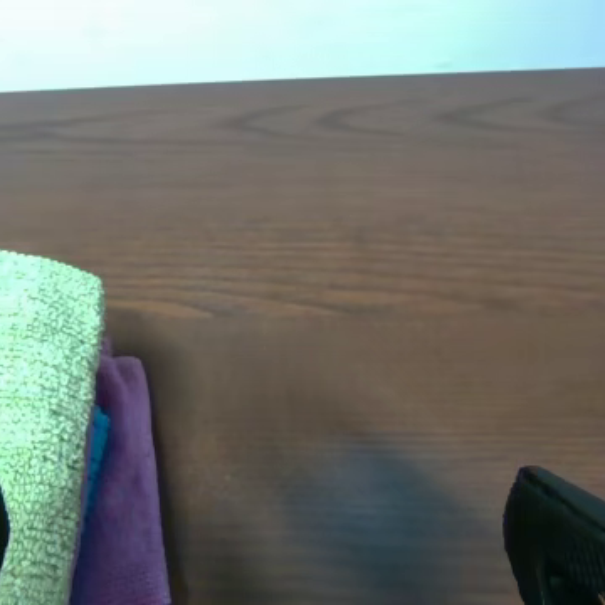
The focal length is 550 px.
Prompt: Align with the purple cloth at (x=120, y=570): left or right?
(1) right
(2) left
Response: (2) left

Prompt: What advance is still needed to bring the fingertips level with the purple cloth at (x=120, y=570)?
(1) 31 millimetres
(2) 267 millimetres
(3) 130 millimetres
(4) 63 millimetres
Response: (4) 63 millimetres

